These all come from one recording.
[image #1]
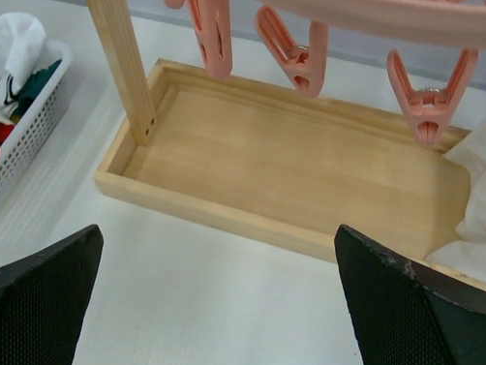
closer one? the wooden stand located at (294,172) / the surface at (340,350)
the surface at (340,350)
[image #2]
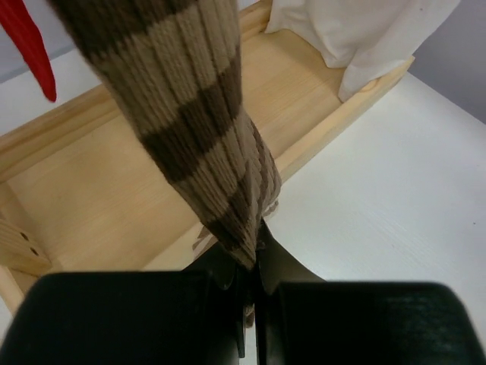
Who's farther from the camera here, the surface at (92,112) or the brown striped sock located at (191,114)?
the surface at (92,112)
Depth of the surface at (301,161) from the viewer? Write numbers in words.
thirty-seven centimetres
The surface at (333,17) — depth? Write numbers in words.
forty-three centimetres
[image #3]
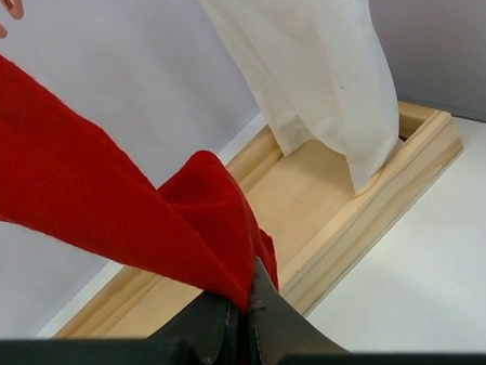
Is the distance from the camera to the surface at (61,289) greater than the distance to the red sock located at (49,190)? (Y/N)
Y
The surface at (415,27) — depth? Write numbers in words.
forty-nine centimetres
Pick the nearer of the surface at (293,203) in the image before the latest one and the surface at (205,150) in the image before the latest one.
the surface at (205,150) in the image before the latest one
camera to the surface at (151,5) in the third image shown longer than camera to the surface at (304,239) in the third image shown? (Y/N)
Y
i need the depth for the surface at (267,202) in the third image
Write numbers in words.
fifty-five centimetres
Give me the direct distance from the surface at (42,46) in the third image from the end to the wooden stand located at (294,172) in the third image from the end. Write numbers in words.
forty-two centimetres
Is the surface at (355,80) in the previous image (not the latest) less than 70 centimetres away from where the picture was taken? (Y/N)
Y
